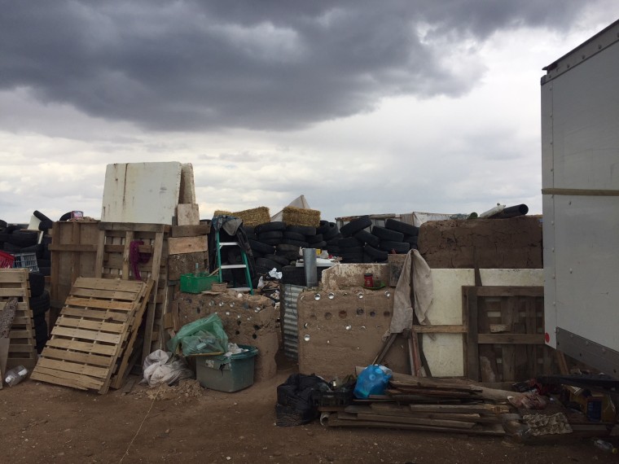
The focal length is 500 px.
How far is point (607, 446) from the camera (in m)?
5.219
